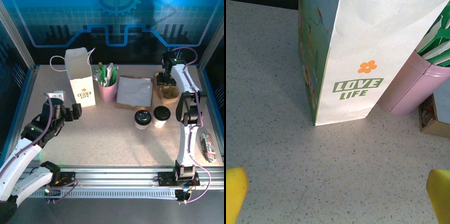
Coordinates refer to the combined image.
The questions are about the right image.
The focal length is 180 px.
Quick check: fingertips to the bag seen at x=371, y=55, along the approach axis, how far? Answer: ~15.1 centimetres
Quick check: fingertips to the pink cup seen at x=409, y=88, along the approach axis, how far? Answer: ~23.6 centimetres
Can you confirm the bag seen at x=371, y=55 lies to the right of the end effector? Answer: yes
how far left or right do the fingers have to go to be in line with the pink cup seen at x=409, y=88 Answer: 12.6 centimetres to the right
